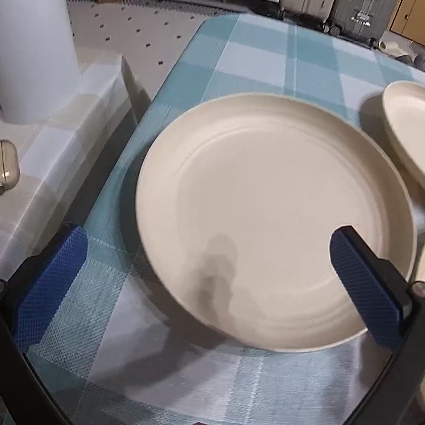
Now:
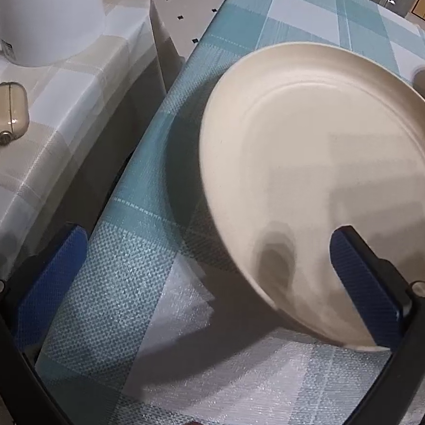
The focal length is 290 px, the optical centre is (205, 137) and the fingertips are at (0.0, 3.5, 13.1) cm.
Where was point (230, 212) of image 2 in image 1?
[164, 249]
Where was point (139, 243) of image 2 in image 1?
[99, 266]
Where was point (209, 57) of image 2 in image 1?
[158, 115]
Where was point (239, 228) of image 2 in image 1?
[173, 261]
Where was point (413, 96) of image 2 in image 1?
[348, 128]
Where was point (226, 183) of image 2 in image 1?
[161, 224]
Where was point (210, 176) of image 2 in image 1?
[145, 221]
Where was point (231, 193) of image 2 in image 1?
[166, 232]
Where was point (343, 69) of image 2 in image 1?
[279, 112]
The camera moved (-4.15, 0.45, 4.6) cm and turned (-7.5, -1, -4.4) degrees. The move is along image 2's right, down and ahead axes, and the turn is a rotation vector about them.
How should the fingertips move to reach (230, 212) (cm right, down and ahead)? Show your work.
In image 1: (164, 249)
Lens distortion: small
Without the rotation = (164, 249) rotated by (7.5, 1, 4.4) degrees = (164, 204)
Parallax in x = 164 − 230 = -66 px
Pixels from centre = 164 − 205 = -41 px
Depth = (focal length × move right − pixels from centre × move ahead) ÷ parallax = (290 × (-4.15) − (-41) × 4.6) ÷ (-66) = (-1203.5 − (-188.6)) ÷ (-66) = -1014.9 ÷ (-66) = 15.4 cm
Right of the camera ≈ 1.4 cm
Down from the camera ≈ 4.1 cm
Offset = (right, down, depth) − fingertips = (1.4, 4.1, 15.4) − (0.0, 3.5, 13.1) = (1.4, 0.6, 2.3) cm
Between the fingers? no
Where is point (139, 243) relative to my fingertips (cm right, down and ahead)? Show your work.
In image 1: (99, 266)
Lens distortion: too large to triangulate
Depth ≈ 14.6 cm
Right of the camera ≈ -3.6 cm
Down from the camera ≈ 5.7 cm
Offset = (right, down, depth) − fingertips = (-3.6, 5.7, 14.6) − (0.0, 3.5, 13.1) = (-3.6, 2.2, 1.5) cm
Between the fingers? no
